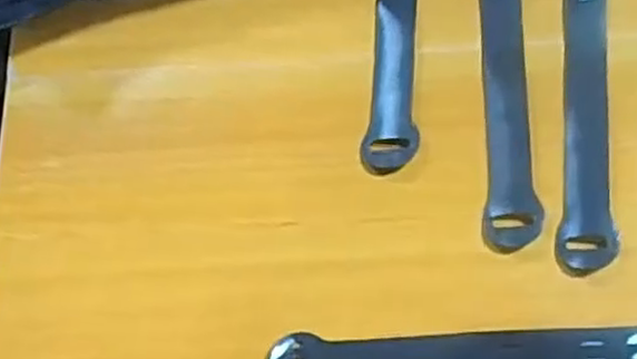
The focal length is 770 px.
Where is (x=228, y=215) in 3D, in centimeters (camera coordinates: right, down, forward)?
(-4.2, 1.7, 37.6)

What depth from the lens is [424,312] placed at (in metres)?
0.34

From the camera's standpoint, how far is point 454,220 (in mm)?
353

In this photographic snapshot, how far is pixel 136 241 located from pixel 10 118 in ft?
0.32

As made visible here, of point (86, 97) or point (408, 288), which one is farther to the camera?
point (86, 97)

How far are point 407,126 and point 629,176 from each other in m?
0.11

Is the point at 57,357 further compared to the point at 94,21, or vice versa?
the point at 94,21

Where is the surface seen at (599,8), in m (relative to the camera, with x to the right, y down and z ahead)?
(0.142, -0.087, 0.379)

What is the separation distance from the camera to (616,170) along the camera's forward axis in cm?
34.4

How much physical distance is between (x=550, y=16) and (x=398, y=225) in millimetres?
133

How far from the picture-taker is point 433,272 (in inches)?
13.65

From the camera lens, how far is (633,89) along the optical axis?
0.36m

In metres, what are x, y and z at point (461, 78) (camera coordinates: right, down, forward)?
(0.070, -0.050, 0.376)

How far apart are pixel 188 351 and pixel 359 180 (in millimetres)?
110

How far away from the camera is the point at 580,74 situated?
36.7 cm

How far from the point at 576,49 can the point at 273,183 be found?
0.16 metres

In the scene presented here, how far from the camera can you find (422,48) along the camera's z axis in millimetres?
387

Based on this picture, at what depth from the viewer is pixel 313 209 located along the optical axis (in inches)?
14.50

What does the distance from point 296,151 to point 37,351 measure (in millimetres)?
147

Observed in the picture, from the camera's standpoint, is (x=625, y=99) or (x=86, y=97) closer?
(x=625, y=99)

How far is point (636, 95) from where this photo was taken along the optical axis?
14.06 inches
